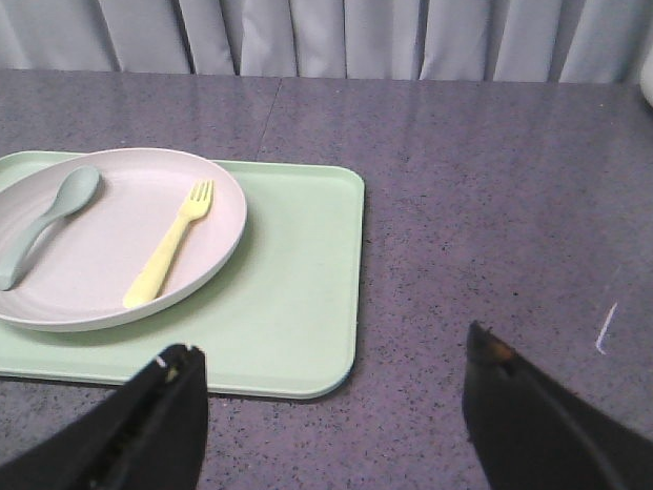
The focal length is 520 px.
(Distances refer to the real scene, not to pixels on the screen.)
distance the spot at (x=405, y=152) to the spot at (x=344, y=160): 0.07 m
the spot at (x=344, y=160) depth: 0.54 m
closest between the spot at (x=516, y=105) and the spot at (x=559, y=337): The spot at (x=559, y=337)
range to the spot at (x=123, y=100): 0.65 m
the spot at (x=120, y=345) observed depth: 0.36 m
the spot at (x=405, y=152) depth estimate: 0.56 m
